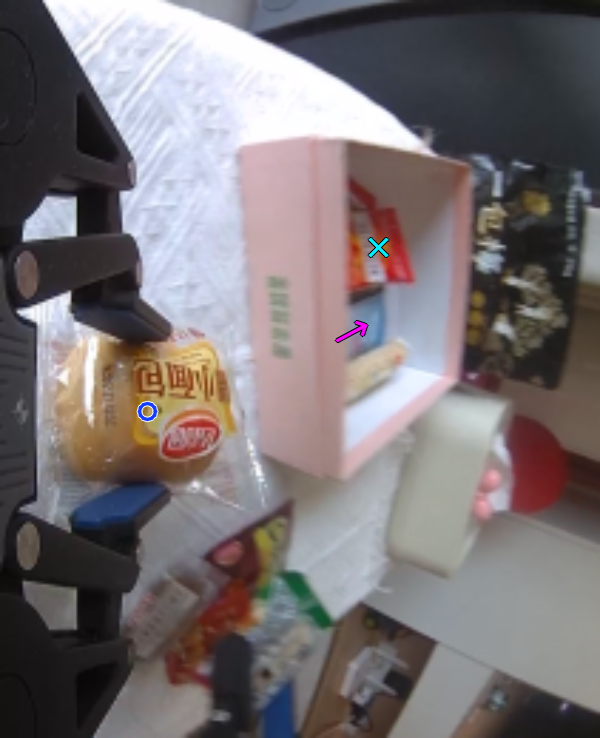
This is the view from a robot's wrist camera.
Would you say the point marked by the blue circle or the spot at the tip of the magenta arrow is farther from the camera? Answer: the spot at the tip of the magenta arrow
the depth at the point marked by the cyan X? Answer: 13.0 inches
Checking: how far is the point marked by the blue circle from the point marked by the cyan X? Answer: 9.9 inches
